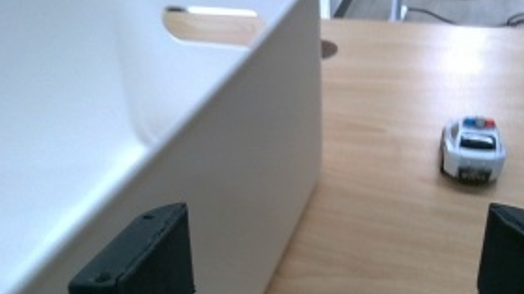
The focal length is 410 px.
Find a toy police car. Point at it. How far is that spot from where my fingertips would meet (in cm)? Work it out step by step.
Where the fingertips would meet: at (331, 235), depth ≈ 11.2 cm
Toy police car: at (472, 146), depth ≈ 27.9 cm
Forward = object depth - fingertip depth = 27.9 - 11.2 = 16.7 cm
Right of the fingertips ≈ 11.1 cm
Down from the fingertips ≈ -4.9 cm
Total distance = √(forward² + right² + down²) = √(16.7² + 11.1² + (-4.9)²) = 20.6 cm
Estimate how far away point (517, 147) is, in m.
0.315
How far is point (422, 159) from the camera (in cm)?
31.4
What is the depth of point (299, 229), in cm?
27.6
